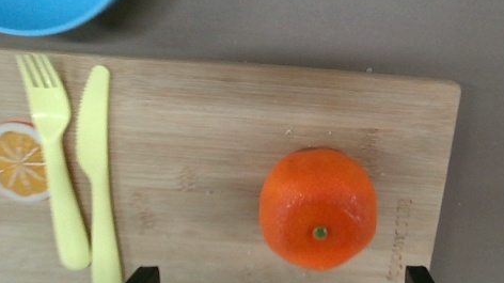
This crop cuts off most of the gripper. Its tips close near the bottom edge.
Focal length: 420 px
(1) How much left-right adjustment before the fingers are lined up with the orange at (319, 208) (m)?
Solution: 0.016 m right
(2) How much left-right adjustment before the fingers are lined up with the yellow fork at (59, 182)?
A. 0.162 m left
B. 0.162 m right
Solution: A
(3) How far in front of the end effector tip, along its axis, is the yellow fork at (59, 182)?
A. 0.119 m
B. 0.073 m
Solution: A
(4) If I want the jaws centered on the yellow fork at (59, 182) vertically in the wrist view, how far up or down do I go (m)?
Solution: 0.008 m up
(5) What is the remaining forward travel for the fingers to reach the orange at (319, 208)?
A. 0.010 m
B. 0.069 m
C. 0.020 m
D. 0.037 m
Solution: B
